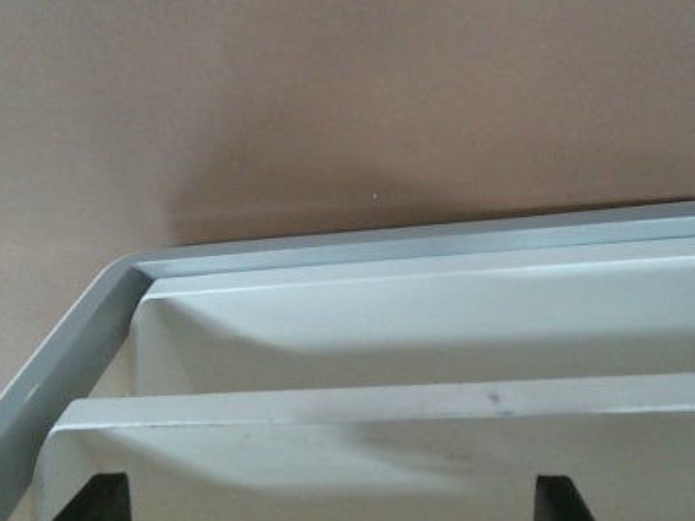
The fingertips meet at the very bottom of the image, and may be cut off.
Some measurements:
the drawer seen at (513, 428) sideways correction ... right 2 inches
